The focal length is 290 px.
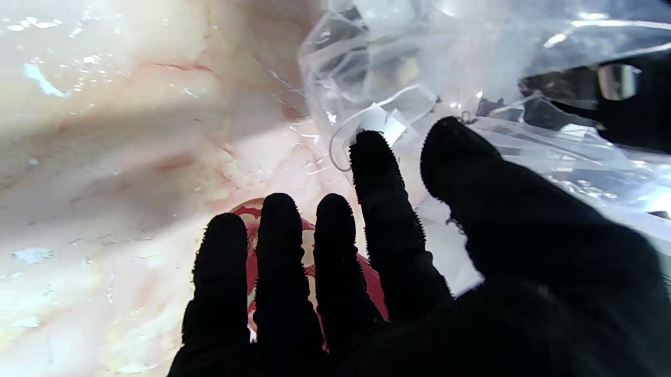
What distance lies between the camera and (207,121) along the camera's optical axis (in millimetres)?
214

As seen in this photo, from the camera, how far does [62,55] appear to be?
0.457 ft

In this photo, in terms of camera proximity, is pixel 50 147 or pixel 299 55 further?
pixel 299 55

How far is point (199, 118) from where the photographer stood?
0.208 metres

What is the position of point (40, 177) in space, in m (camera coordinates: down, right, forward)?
(-0.004, -0.161, 0.150)

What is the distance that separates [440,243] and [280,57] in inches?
22.80

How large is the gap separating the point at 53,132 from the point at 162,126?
0.176 feet

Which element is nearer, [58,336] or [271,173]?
[58,336]

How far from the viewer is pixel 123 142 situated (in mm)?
175

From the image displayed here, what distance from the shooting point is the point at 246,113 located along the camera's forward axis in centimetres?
23.9

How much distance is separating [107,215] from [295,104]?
6.93 inches

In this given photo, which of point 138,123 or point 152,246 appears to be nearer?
point 138,123

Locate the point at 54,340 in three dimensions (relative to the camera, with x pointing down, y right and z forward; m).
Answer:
(0.103, -0.189, 0.185)

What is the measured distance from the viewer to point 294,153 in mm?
308

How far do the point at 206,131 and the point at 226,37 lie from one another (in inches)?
2.69

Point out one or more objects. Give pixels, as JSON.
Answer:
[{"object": "white tea bag tag", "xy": [387, 125]}]

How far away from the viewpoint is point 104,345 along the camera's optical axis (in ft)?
0.703

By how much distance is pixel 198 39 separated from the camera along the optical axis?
0.188m
